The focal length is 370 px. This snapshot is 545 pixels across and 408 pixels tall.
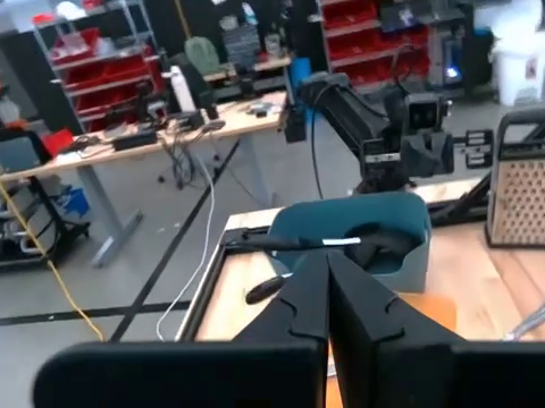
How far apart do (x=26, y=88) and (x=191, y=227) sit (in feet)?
10.512

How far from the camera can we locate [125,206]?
353.3cm

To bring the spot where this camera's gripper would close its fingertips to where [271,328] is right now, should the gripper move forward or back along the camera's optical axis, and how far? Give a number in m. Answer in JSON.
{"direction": "back", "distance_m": 0.046}

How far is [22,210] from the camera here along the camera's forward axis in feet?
8.646

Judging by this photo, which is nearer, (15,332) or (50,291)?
(15,332)

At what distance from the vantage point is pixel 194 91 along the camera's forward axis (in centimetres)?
260.0

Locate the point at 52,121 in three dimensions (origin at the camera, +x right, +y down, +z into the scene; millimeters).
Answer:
(-2685, -1008, 4635)

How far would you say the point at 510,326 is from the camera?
1.673 ft

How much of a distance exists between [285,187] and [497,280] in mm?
2484

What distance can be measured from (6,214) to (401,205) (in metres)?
2.859

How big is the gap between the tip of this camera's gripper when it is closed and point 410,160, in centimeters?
44.9

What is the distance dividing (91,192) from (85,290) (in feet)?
2.560

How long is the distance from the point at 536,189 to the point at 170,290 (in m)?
2.025

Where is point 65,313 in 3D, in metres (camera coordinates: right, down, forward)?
(-1.259, 0.668, 2.290)

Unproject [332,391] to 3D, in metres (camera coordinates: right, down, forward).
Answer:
(0.082, 0.258, 0.497)

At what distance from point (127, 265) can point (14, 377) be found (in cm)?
88.1

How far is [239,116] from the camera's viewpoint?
2.258 meters

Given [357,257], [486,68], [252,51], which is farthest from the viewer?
[252,51]

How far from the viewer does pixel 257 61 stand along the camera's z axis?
3.842m

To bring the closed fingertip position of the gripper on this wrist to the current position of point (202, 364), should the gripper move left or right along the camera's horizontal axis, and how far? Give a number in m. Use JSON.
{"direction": "left", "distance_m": 0.023}

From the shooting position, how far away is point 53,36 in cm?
432.1

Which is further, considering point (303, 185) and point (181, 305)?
point (303, 185)

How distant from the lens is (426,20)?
3.254 metres

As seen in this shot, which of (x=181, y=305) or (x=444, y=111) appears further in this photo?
(x=181, y=305)

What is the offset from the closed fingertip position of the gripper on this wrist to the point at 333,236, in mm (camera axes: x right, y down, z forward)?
(101, 42, 589)

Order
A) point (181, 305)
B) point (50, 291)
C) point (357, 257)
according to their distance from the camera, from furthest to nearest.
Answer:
point (50, 291)
point (181, 305)
point (357, 257)

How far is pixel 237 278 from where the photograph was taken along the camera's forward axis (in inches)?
30.60
